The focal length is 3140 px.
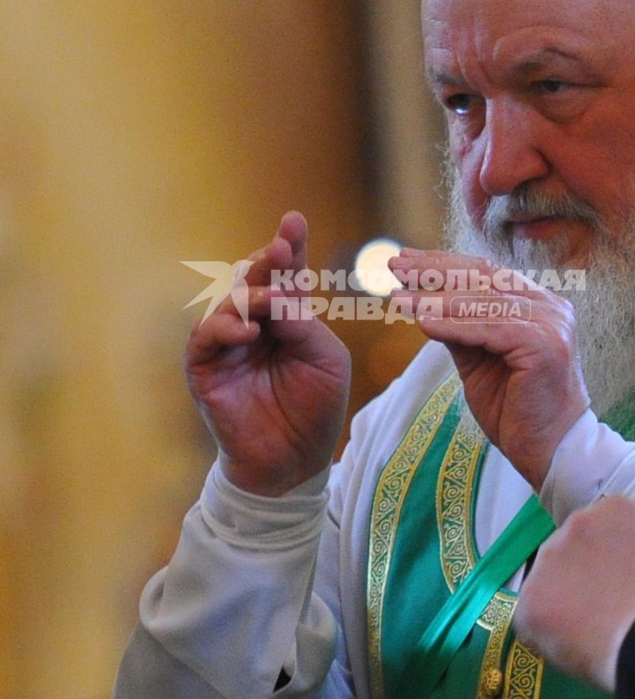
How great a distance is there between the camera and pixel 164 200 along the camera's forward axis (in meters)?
11.7

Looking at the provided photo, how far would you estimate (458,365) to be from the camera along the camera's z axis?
4580 mm

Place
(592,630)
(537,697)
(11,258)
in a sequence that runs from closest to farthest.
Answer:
(592,630) → (537,697) → (11,258)

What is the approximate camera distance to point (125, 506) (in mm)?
11536

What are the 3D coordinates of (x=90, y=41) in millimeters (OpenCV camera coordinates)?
(-835, -1134, 11564)

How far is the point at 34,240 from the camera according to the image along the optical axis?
1153 cm

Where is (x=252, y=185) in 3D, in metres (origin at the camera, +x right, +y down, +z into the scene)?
(-0.25, -0.62, 11.94)

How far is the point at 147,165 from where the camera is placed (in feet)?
38.5

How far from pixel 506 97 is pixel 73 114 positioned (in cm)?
637

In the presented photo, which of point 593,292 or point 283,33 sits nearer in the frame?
point 593,292

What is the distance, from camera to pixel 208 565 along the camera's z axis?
4921mm

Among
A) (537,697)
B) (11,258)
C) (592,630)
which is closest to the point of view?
(592,630)

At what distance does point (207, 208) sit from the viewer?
11.8 metres

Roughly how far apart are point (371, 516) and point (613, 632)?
2.56m

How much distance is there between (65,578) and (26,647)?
30 centimetres

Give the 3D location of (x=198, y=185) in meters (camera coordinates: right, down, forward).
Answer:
(-0.45, -0.62, 11.81)

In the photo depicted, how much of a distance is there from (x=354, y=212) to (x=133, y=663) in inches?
278

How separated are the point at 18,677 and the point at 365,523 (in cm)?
578

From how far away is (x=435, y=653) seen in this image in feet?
16.6

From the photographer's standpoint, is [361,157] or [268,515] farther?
[361,157]

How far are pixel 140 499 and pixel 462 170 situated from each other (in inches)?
242

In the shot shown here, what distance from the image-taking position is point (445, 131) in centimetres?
1187

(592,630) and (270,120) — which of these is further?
(270,120)
